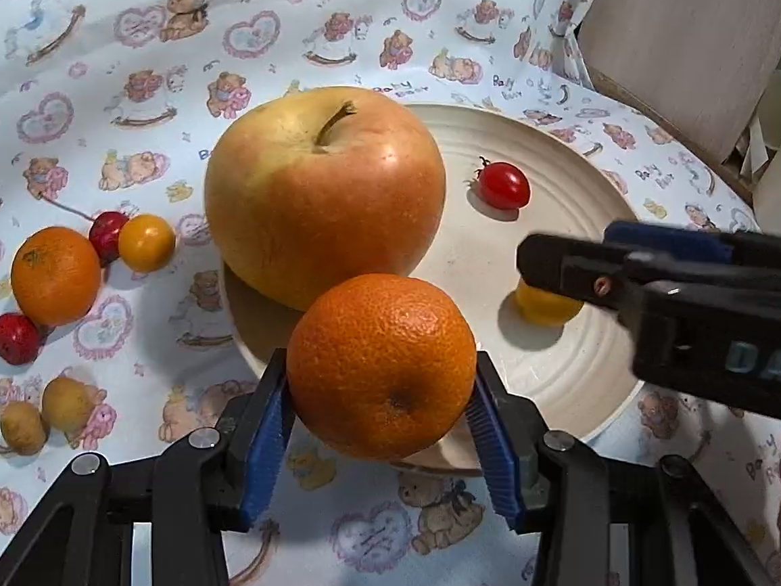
[request] Teleop here, how wide is the large round orange at column 384, row 351 so I can set the jaws? Reply in plain English.
[reply] For the large round orange at column 384, row 351, the width is 1.8 in.
[request] Could you estimate how far the large round orange at column 384, row 351 is from the camera? Reply in plain English.
[reply] In this image, the depth of the large round orange at column 384, row 351 is roughly 3.6 in.
[request] Camera-to-bear-print cloth at column 91, row 88 range? Reply in plain English.
[reply] The bear-print cloth at column 91, row 88 is at a depth of 6.9 in.
[request] What's the distance from my viewpoint to the small brown round fruit at column 65, row 403? Reply in plain English.
[reply] The photo places the small brown round fruit at column 65, row 403 at a depth of 4.9 in.
